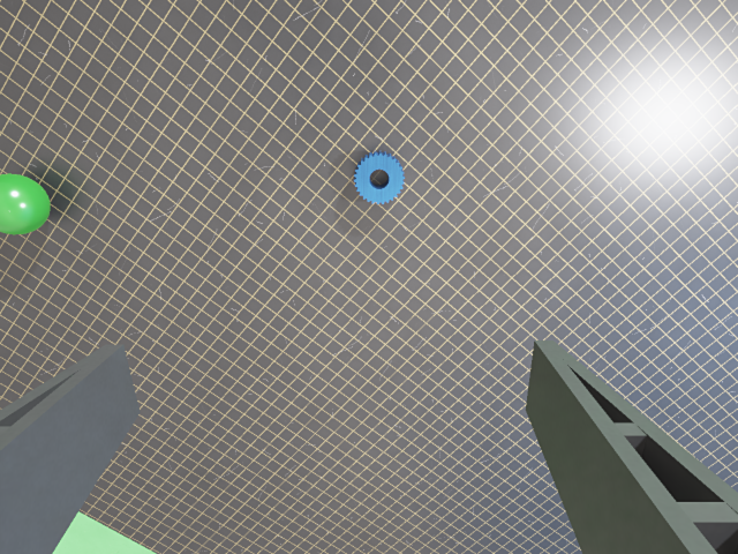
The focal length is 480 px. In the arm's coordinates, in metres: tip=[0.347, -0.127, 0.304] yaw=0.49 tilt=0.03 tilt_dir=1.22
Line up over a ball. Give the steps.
Ball: at (22, 204)
Going straight down, the gripper lands at: (356, 170)
Offset right in the image ~ -0.229 m
Offset up in the image ~ -0.015 m
Image right, in the arm's axes = (cos(yaw), sin(yaw)) = (cos(0.49), sin(0.49)) = (0.882, 0.471)
Image up, in the arm's axes = (-sin(yaw), cos(yaw)) = (-0.471, 0.882)
Move = offset right * image right + offset up * image up = -0.229 * (0.882, 0.471) + (-0.015) * (-0.471, 0.882) = (-0.195, -0.121) m
New position = tip + move = (0.347, -0.127) + (-0.195, -0.121) = (0.152, -0.248) m
Length of the move = sqrt((-0.195)**2 + (-0.121)**2) = 0.229 m
Lined up before the move (within 0.02 m)? 0.229 >= 0.02, so no
